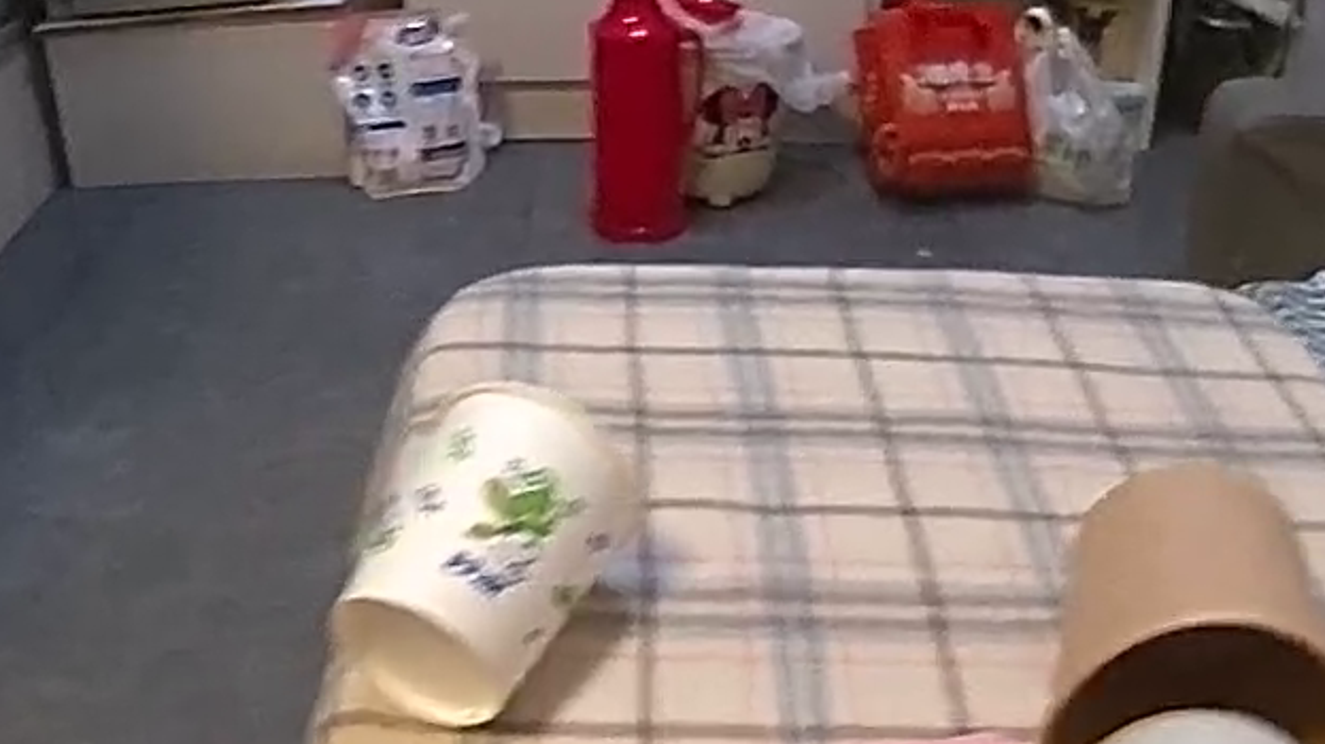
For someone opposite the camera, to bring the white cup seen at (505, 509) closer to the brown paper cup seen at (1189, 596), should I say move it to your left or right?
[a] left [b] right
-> [a]
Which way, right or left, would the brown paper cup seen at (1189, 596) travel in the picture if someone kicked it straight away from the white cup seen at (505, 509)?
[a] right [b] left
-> [a]
